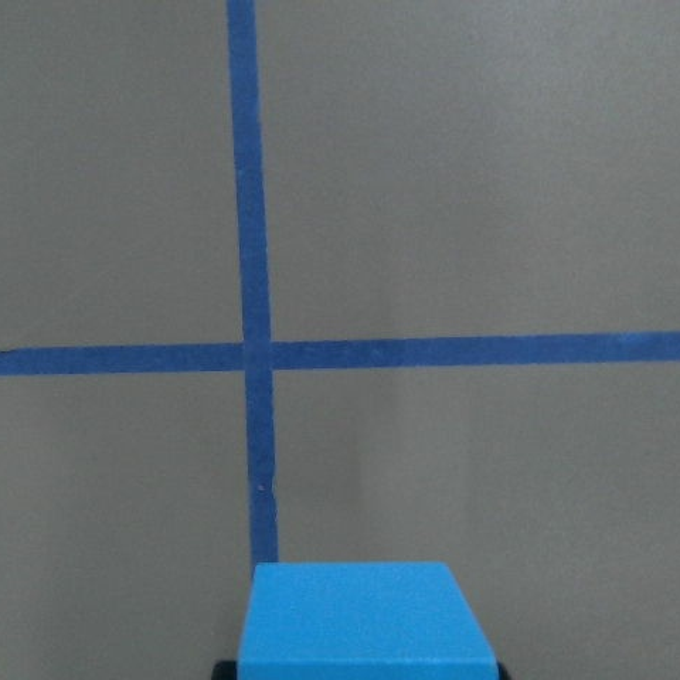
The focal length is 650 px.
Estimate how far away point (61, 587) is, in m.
0.242
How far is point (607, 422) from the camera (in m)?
0.221
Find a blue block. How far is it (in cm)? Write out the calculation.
Position in the image: (373, 619)
Edge pixels: (245, 621), (476, 621)
Span in the image = 476 − 245 = 231 px
Real span ≈ 4.7 cm
Depth = focal length × real span ÷ span in the image = 650 × 4.7 ÷ 231 = 13.2 cm
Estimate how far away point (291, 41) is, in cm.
22.9
